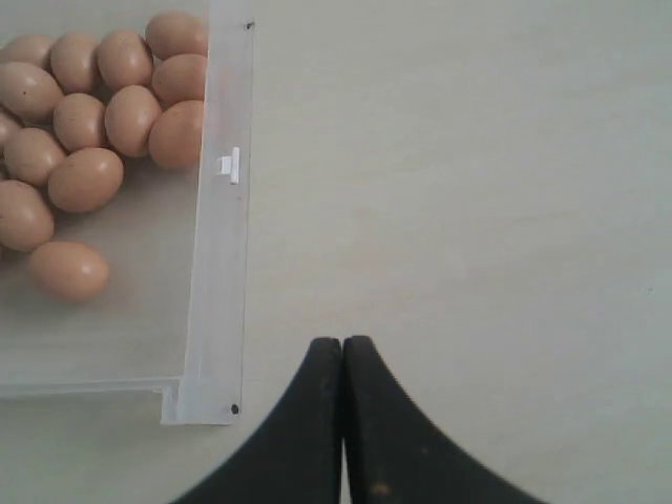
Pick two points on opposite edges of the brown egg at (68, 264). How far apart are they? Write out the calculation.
Real size ≈ 4.0 cm
Edges: (68, 243), (68, 300)
Apparent size = 300 - 243 = 57 px
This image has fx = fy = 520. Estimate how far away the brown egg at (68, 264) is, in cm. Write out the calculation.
Distance from the camera = focal length · real size / apparent size = 520 · 4.0 / 57 = 36.5 cm
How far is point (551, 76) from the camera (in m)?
0.413
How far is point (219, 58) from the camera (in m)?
0.386
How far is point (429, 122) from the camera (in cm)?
41.1
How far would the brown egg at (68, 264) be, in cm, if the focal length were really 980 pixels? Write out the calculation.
Distance from the camera = focal length · real size / apparent size = 980 · 4.0 / 57 = 68.8 cm
